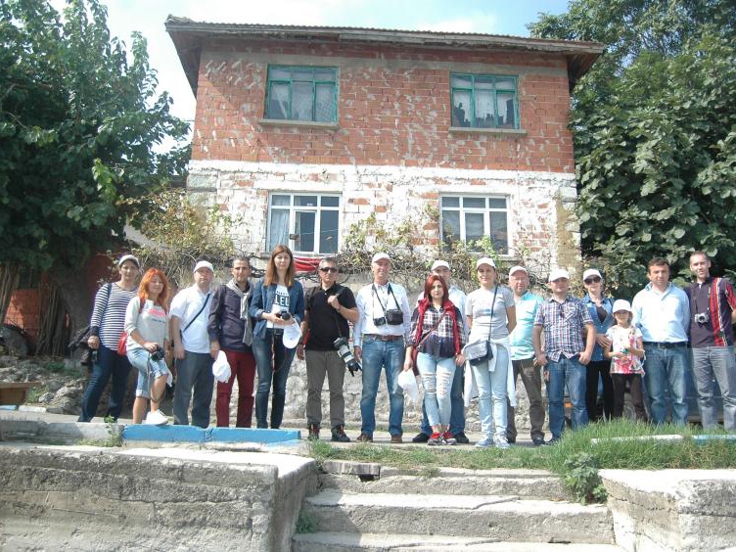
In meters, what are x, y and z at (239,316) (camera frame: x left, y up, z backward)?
(1.31, -0.41, -6.45)

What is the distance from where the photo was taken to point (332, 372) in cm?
642

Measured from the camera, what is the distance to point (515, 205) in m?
12.0

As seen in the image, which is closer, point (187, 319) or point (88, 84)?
point (187, 319)

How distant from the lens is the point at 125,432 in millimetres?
5194

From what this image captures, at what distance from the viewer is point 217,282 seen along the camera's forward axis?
35.7 feet

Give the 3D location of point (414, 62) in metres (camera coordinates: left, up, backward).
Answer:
(-0.93, 4.26, -12.54)

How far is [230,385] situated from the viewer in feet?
20.8

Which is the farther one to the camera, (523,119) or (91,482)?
(523,119)

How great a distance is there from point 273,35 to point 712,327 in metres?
9.44

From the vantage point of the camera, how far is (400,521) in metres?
4.13

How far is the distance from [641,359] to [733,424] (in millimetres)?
1037

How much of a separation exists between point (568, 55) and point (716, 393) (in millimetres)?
7422

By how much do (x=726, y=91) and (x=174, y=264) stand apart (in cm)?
1065

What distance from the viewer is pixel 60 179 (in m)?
12.1

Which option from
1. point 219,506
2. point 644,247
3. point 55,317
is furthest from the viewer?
point 55,317

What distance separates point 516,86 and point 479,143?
4.95 feet

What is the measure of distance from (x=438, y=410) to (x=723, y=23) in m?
16.8

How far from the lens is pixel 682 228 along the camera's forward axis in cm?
1082

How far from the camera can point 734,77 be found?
11.7m

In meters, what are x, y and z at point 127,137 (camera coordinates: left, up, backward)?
(4.79, 2.76, -12.71)

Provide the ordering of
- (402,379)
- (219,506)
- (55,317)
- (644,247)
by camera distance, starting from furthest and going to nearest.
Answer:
1. (55,317)
2. (644,247)
3. (402,379)
4. (219,506)

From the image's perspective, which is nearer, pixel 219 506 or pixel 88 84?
pixel 219 506
